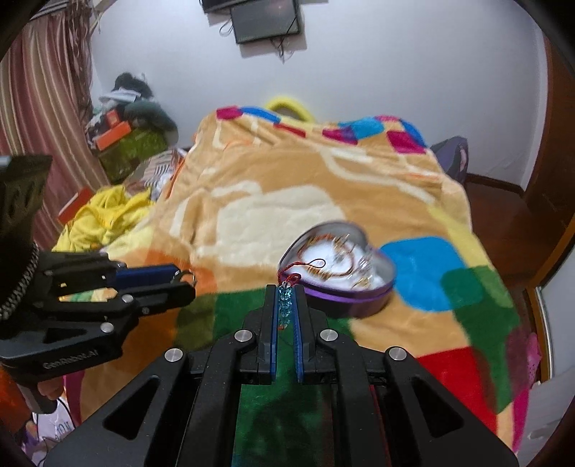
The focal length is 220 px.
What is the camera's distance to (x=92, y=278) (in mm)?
115

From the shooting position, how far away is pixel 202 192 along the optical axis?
354 millimetres

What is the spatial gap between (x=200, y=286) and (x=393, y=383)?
0.203m

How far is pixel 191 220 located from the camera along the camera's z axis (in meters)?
0.305

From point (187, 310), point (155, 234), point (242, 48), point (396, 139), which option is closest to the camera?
point (187, 310)

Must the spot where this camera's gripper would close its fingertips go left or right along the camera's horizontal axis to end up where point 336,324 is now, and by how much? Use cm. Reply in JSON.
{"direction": "right", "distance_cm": 4.6}

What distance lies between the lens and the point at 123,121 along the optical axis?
1.116 meters

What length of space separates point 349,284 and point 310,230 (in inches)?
2.74

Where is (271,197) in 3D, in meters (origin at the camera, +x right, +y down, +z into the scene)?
(-0.012, -0.059, 0.320)

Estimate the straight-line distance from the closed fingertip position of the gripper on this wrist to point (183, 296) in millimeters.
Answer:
65

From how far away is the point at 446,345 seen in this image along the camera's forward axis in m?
0.126

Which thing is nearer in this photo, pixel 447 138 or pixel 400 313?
pixel 400 313

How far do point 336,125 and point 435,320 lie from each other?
2.408 ft

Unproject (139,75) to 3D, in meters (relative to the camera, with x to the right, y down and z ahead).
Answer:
(-1.138, -1.319, 1.159)

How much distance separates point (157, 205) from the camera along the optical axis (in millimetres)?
565

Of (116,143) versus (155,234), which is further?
(116,143)

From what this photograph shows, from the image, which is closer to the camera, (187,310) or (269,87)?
(187,310)

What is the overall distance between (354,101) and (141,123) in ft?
4.917

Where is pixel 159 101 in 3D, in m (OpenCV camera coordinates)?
(-0.969, -1.095, 1.338)

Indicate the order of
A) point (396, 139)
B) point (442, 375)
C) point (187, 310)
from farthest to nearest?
point (396, 139), point (187, 310), point (442, 375)

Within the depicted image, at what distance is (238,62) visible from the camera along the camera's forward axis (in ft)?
3.528

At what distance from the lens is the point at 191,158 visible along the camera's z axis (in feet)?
1.984

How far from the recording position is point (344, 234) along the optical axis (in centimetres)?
22.5

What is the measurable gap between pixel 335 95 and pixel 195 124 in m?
1.043

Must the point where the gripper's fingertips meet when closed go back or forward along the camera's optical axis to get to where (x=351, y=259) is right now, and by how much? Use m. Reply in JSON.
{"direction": "forward", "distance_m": 0.074}

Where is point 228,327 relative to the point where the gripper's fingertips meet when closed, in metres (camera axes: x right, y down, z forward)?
(-0.046, 0.042, 0.051)

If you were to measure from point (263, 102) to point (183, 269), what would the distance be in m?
1.379
